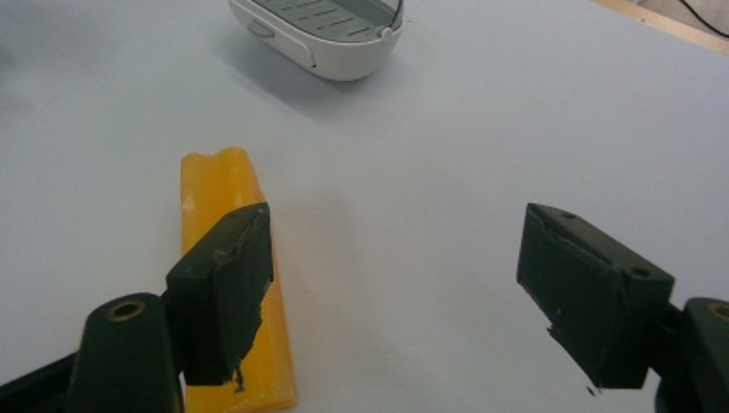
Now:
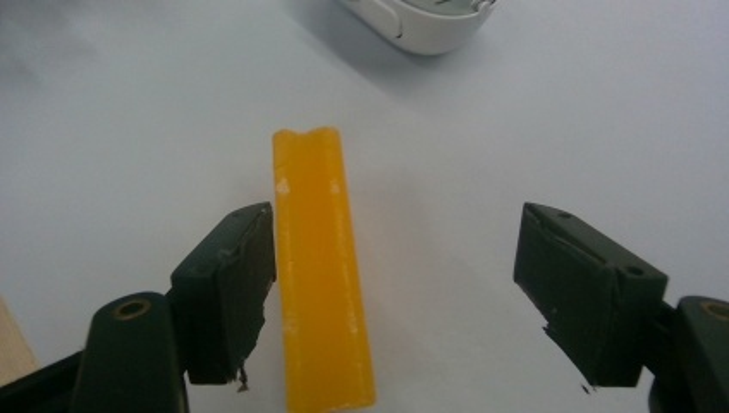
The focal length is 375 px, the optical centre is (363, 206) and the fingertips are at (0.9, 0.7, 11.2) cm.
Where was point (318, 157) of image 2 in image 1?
[224, 174]
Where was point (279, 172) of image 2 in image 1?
[185, 192]
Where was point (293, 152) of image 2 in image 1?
[199, 172]
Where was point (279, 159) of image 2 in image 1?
[186, 180]
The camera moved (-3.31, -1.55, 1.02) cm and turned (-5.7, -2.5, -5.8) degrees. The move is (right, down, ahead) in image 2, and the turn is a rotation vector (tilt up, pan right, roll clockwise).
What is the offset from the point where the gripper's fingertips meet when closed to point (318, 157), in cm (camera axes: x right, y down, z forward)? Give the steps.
Match in image 1: (224, 174)
Lens distortion: small
Corrected for the turn = (224, 174) rotated by (5.7, 2.5, 5.8) degrees = (246, 124)
Shift in x = 246 - 318 = -72 px
Pixels from centre = 246 - 363 = -117 px
Depth = (focal length * move right - pixels from centre * move ahead) / shift = (375 * (-3.31) - (-117) * 1.02) / (-72) = (-1241.25 - (-119.34)) / (-72) = -1121.91 / (-72) = 15.6 cm
Right of the camera = (x - centre x) * depth / focal length = (318 - 363) * 15.6 / 375 = -1.9 cm
Down from the camera = (y - centre y) * depth / focal length = (157 - 206) * 15.6 / 375 = -2.0 cm
Offset = (right, down, depth) - fingertips = (-1.9, -2.0, 15.6) - (0.9, 0.7, 11.2) = (-2.8, -2.7, 4.4) cm
Is that point where the fingertips would close? no
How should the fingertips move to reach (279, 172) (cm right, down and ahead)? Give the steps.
Match in image 1: (185, 192)
Lens distortion: small
Corrected for the turn = (185, 192) rotated by (5.7, 2.5, 5.8) degrees = (207, 138)
Shift in x = 207 - 279 = -72 px
Pixels from centre = 207 - 363 = -156 px
Depth = (focal length * move right - pixels from centre * move ahead) / shift = (375 * (-3.31) - (-156) * 1.02) / (-72) = (-1241.25 - (-159.12)) / (-72) = -1082.13 / (-72) = 15.0 cm
Right of the camera = (x - centre x) * depth / focal length = (279 - 363) * 15.0 / 375 = -3.4 cm
Down from the camera = (y - centre y) * depth / focal length = (172 - 206) * 15.0 / 375 = -1.4 cm
Offset = (right, down, depth) - fingertips = (-3.4, -1.4, 15.0) - (0.9, 0.7, 11.2) = (-4.3, -2.1, 3.8) cm
Is that point where the fingertips would close? no
